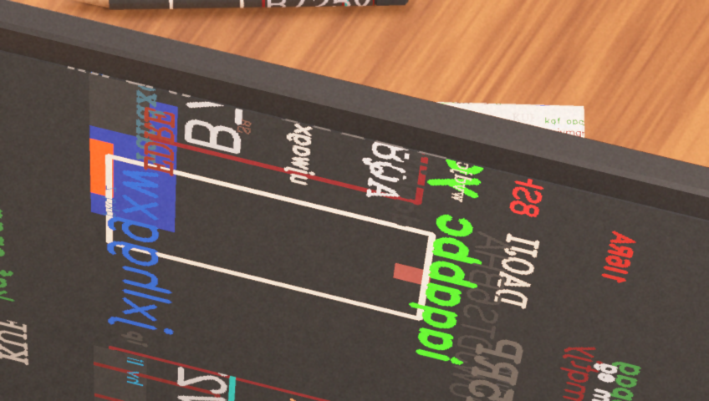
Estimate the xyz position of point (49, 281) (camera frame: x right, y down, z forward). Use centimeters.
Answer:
(-7.5, 2.0, 68.9)

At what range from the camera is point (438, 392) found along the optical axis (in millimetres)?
686

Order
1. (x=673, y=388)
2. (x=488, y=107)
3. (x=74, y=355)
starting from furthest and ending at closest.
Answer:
1. (x=488, y=107)
2. (x=74, y=355)
3. (x=673, y=388)

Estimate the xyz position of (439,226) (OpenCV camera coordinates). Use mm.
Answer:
(19, 6, 631)

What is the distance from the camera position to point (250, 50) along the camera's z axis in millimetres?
861

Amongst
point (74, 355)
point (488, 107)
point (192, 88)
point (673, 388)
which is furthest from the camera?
point (488, 107)

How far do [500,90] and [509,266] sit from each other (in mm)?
227

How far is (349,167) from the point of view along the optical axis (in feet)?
2.038

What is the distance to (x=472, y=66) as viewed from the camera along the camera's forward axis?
0.861 meters

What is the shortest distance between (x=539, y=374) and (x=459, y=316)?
0.088 feet

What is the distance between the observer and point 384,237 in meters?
0.639

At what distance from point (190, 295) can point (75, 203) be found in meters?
0.039

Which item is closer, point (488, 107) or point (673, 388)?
point (673, 388)

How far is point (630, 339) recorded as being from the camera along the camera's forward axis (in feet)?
2.124

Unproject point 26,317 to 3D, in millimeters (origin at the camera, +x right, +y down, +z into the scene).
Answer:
(-83, 30, 705)

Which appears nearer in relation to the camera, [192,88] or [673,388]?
[192,88]

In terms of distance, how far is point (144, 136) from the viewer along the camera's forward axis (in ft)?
2.070

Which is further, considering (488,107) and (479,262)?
(488,107)

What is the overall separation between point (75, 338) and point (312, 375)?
62 millimetres

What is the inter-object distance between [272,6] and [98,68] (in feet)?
0.827

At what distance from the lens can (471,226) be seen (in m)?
0.628

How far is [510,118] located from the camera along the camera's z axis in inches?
31.87

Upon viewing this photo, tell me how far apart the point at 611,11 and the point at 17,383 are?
24.4cm
